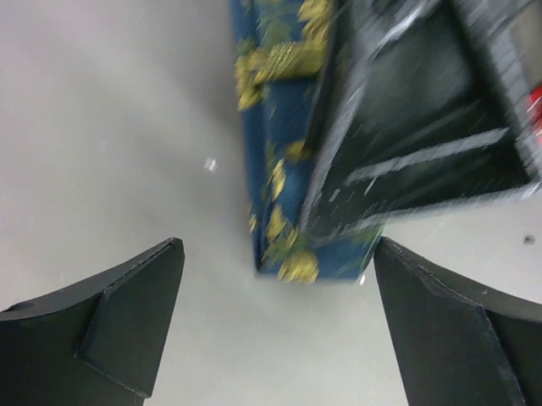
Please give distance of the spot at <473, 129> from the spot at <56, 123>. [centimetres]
19.1 centimetres
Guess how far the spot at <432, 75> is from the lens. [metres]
0.079 metres
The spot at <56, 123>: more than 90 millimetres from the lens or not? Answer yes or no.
yes
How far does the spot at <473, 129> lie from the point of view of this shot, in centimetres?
8.5 centimetres
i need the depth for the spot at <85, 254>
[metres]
0.182 metres
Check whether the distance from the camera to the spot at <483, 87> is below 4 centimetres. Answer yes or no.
no
